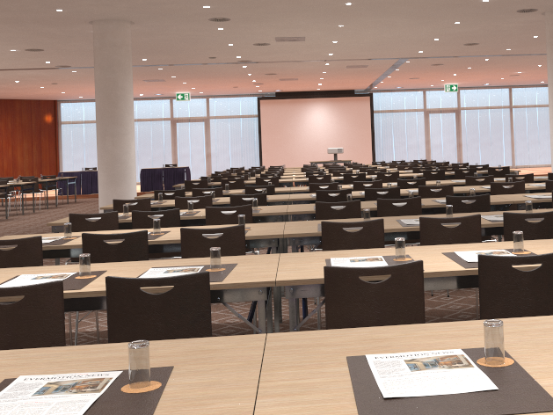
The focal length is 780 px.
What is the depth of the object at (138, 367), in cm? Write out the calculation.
Opposite edges: (138, 340), (139, 387)
True size ≈ 12.6 cm
Size in the image = sqrt((139 - 138)^2 + (387 - 340)^2) = 47 px
Depth = focal length * true size / size in the image = 780 * 12.6 / 47 = 209.1 cm
